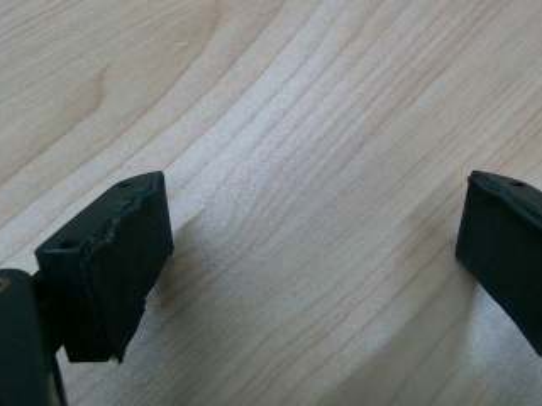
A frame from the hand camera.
* **the point at x=300, y=219 z distance from camera (inches):** 4.2
* **measured depth of the point at x=141, y=227 (inches):** 3.2
* **sensor-to-point at x=446, y=205 distance (inches):** 4.1
* **est. distance the point at x=530, y=296 to the point at x=268, y=181 (inches):** 2.8
